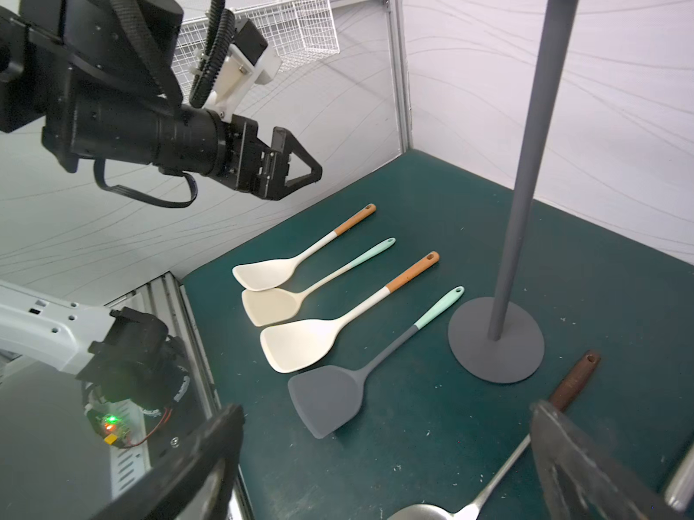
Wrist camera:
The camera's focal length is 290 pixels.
Q: Estimate depth: pixel (x=186, y=392). Give it in millimetres. Just the number.
A: 494
Q: Estimate how far from the lens pixel (x=56, y=495) is. Give it in millimetres. Just the number.
A: 441
Q: Roughly how far is pixel (x=90, y=43) from pixel (x=186, y=392) in the actual scene in millimetres? Just the number.
A: 436
Q: Give me the range from the camera to pixel (x=339, y=494). Give it in millimetres. Just the number.
A: 356
